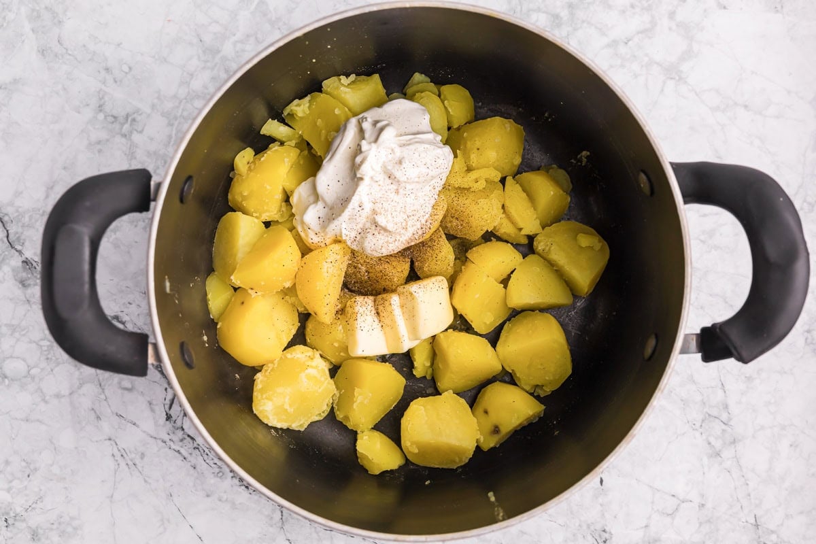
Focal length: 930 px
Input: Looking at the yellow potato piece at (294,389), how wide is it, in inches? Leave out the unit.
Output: 1.8
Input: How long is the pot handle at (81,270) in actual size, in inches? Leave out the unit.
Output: 3.3
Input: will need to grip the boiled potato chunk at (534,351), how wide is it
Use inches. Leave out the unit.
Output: 1.8
